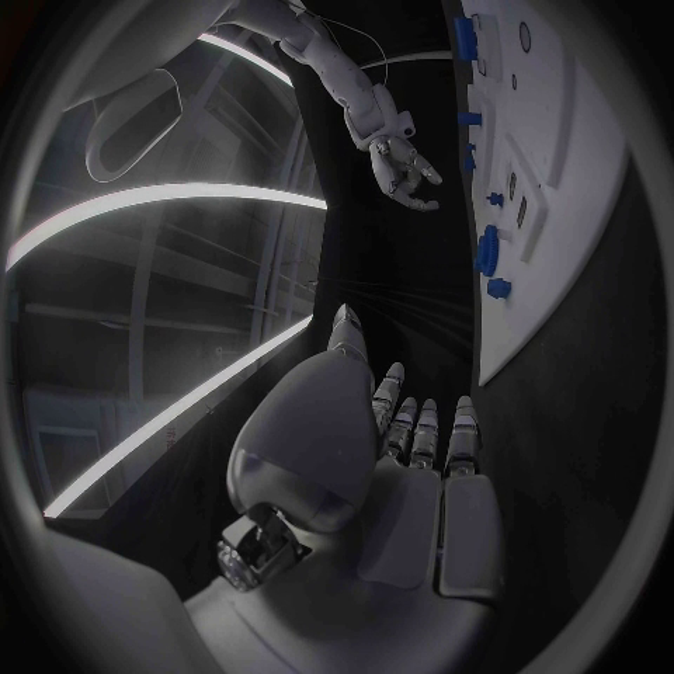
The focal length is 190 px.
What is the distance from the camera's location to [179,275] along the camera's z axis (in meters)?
1.419

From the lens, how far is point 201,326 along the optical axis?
5.808 ft

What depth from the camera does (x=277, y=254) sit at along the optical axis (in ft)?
7.275

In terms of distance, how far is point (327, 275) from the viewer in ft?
4.560
